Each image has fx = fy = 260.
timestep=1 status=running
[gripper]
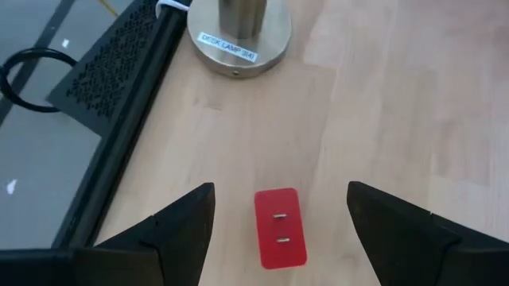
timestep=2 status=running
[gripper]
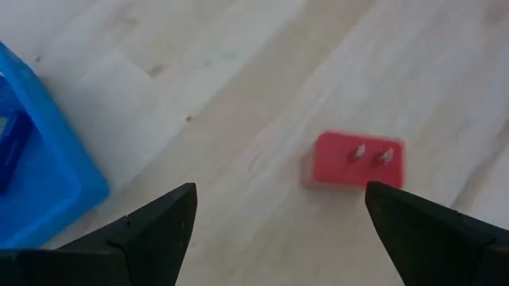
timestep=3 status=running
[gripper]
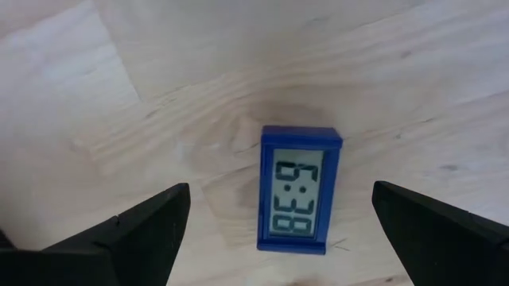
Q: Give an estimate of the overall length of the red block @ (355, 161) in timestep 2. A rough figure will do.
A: around 45 millimeters
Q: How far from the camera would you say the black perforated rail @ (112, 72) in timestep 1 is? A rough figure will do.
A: around 560 millimeters
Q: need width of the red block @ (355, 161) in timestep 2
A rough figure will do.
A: around 26 millimeters
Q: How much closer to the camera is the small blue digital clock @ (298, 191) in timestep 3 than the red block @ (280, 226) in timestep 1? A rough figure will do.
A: 21 millimeters
